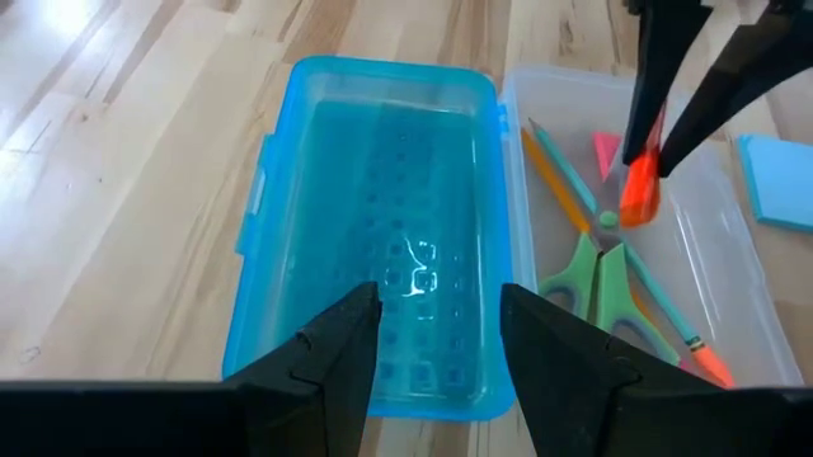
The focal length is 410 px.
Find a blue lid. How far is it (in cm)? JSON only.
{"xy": [381, 216], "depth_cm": 25.8}
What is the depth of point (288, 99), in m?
0.257
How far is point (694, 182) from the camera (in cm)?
29.5
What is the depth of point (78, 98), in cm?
28.4
